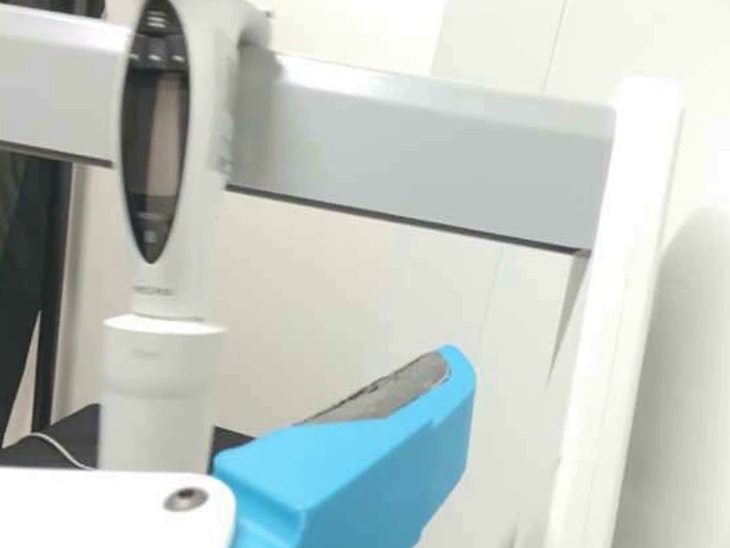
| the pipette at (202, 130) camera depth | 7.2 in. |
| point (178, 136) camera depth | 7.2 in. |
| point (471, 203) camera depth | 7.8 in. |
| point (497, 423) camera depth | 12.2 in. |
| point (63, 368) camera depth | 49.2 in. |
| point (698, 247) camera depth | 8.7 in. |
